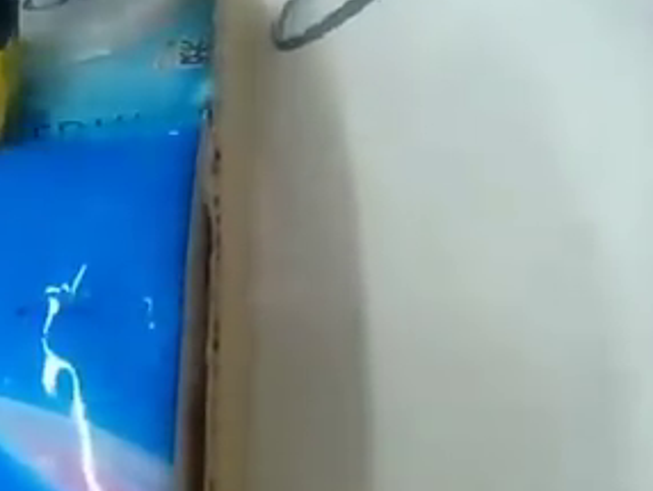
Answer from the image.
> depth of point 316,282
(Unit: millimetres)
139
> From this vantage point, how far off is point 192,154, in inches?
3.6
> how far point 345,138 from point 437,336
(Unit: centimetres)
7.1
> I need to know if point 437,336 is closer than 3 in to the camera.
no
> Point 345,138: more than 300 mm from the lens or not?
no
